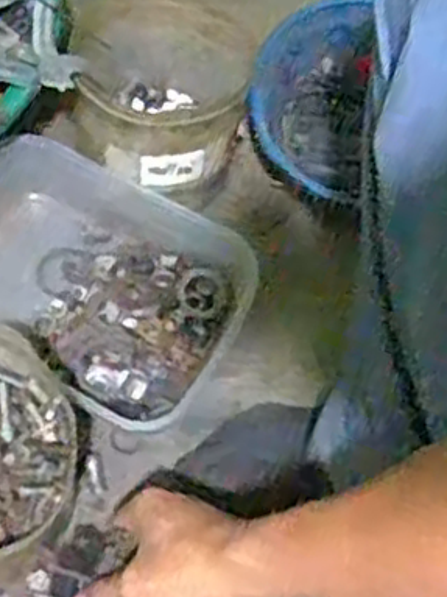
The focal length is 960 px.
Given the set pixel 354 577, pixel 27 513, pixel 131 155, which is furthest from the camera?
pixel 131 155

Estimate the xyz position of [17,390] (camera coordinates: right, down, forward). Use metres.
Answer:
(-0.138, 0.062, 0.646)

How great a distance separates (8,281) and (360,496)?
0.41 meters

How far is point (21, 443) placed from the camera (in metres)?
0.64

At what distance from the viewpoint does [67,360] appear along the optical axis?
0.73 meters

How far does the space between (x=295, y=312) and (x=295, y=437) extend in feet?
0.31

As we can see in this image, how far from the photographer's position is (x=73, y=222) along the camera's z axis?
78.6 cm

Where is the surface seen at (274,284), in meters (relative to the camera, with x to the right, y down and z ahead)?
(0.040, -0.012, 0.777)

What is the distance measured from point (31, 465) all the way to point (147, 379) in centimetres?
12.5

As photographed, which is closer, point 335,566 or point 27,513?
point 335,566

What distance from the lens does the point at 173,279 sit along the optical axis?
768mm

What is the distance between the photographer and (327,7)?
2.545 ft

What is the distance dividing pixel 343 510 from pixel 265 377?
29.8cm

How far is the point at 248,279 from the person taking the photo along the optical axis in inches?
30.21

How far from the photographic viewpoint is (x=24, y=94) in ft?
2.24

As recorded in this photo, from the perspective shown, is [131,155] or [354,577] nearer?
[354,577]

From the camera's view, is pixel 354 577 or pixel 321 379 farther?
pixel 321 379

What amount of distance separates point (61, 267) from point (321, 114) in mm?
253

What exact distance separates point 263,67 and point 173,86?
84 millimetres

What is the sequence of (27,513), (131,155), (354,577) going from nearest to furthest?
(354,577) → (27,513) → (131,155)

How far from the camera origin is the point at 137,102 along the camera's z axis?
796 mm

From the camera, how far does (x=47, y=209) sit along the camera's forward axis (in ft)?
2.57

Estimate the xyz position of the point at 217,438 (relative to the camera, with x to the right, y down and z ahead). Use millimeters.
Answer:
(-6, 102, 734)
